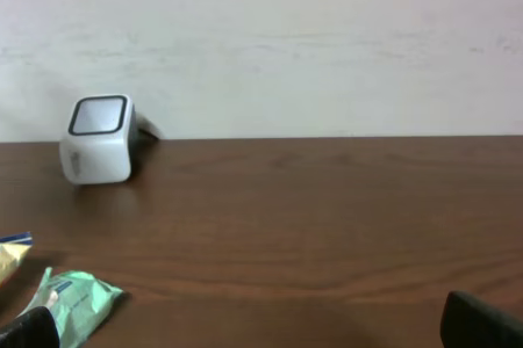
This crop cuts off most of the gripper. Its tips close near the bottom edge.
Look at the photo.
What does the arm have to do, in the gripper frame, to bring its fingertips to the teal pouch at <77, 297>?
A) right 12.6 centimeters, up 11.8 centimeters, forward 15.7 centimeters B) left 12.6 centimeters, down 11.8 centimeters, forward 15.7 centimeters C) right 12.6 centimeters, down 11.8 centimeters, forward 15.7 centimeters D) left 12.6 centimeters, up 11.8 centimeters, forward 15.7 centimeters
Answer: B)
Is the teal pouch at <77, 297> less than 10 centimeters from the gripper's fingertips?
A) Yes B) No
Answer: B)
